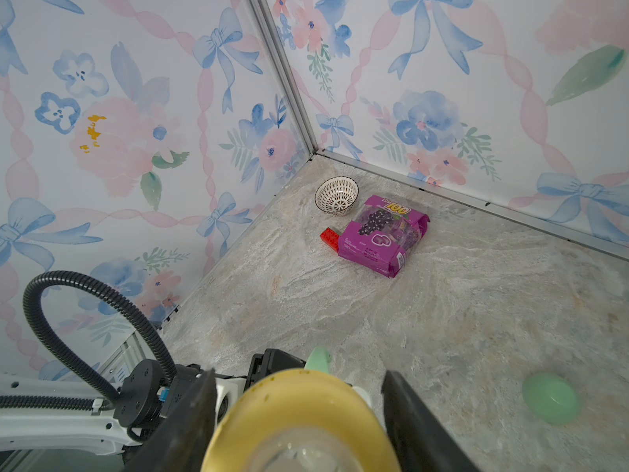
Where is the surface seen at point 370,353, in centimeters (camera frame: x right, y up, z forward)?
(10.7, -21.0, 51.2)

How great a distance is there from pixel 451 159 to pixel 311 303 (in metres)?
0.441

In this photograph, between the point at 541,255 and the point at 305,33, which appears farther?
the point at 305,33

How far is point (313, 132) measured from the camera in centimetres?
89.6

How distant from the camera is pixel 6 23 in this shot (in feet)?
1.294

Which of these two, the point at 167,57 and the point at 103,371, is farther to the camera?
the point at 103,371

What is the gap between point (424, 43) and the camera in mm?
481

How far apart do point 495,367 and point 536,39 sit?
463 millimetres

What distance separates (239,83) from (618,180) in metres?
0.781

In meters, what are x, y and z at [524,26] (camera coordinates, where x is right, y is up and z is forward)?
(0.292, 0.272, 0.376)

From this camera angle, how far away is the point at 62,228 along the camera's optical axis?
530 mm

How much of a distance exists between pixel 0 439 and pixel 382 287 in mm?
554

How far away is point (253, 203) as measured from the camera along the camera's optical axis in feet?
2.828

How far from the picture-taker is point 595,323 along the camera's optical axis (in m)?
0.434

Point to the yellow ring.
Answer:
[293, 405]

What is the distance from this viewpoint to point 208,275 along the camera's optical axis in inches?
29.88

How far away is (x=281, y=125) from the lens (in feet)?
2.719
